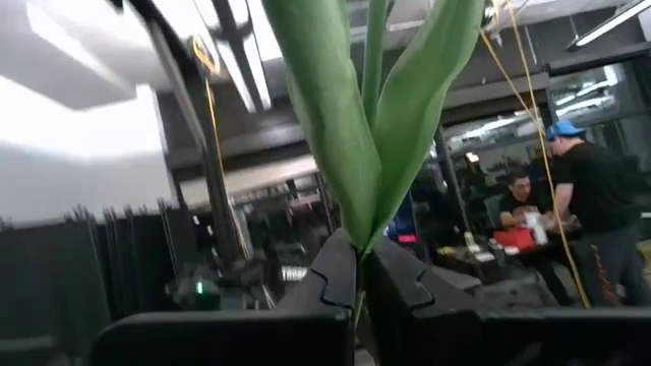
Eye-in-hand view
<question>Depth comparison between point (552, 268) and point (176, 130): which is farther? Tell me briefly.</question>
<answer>Point (176, 130) is more distant.</answer>
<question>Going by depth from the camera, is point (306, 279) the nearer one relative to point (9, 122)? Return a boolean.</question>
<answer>True</answer>
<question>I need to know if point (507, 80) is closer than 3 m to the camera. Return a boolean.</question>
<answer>False</answer>
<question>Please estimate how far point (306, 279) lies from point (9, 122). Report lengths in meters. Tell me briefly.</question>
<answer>roughly 3.21 m</answer>
